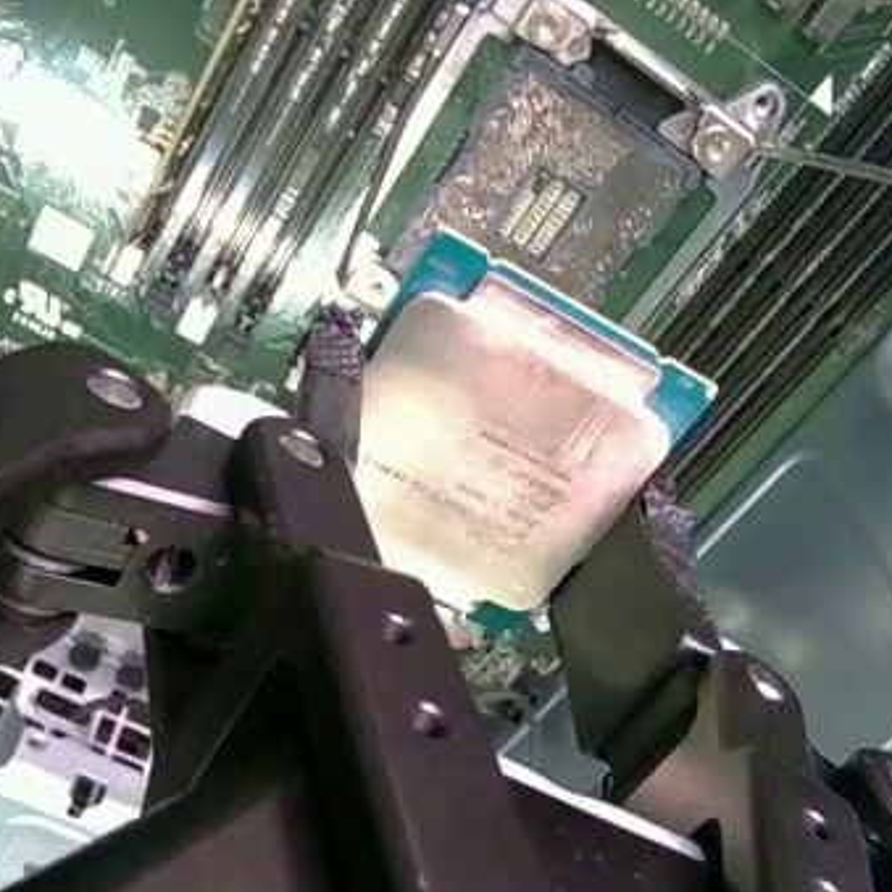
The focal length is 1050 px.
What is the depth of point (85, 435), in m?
0.096
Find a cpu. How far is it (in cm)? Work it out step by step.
Pixel: (524, 438)
Endpoints: (366, 364), (617, 514)
Apparent size = √((617 − 366)² + (514 − 364)²) = 292 px
Physical size ≈ 4.2 cm
Distance = focal length × physical size / apparent size = 1050 × 4.2 / 292 = 15.1 cm
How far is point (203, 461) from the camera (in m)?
0.111
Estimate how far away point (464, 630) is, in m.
0.313
